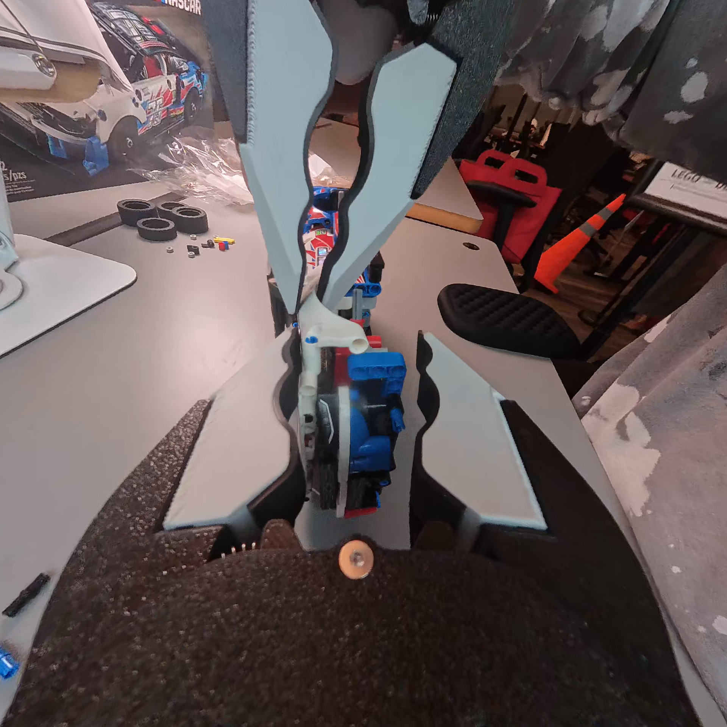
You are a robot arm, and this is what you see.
The camera is separated from the spot at (x=399, y=77) by 9.8 centimetres.
The camera is separated from the spot at (x=638, y=225) by 303.0 centimetres.
The camera is separated from the spot at (x=105, y=226) by 39.3 centimetres.
The camera is separated from the spot at (x=436, y=650) by 4.2 centimetres.
The camera is separated from the spot at (x=376, y=525) by 19.3 centimetres.
The camera is separated from the spot at (x=708, y=334) by 23.3 centimetres.
The depth of the spot at (x=594, y=284) is 278.4 centimetres.
